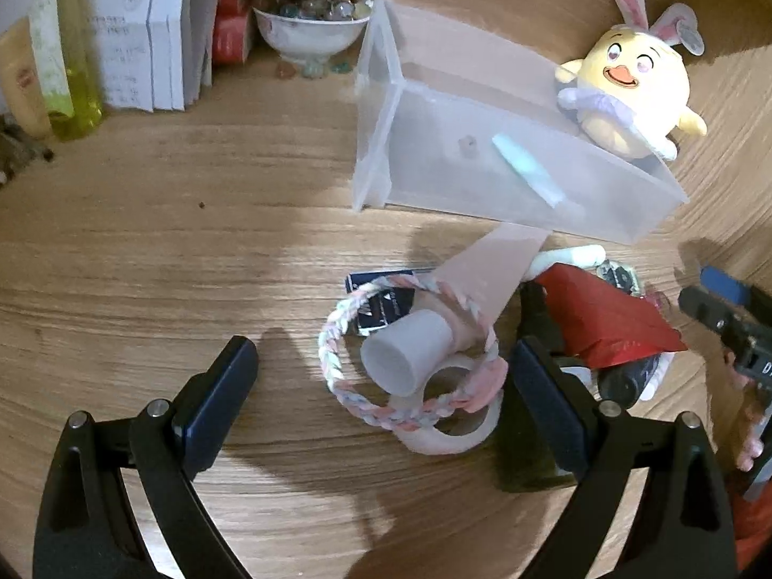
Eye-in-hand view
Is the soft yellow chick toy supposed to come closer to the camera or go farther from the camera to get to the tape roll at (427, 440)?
closer
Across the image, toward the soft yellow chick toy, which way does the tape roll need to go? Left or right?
right
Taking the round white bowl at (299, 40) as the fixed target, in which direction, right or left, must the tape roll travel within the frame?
left
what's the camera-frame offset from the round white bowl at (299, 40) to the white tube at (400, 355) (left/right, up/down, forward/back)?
right: 7.1 cm, down: 19.4 cm, back: 12.9 cm
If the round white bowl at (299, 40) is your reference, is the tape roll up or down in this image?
down
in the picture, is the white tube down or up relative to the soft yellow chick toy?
down
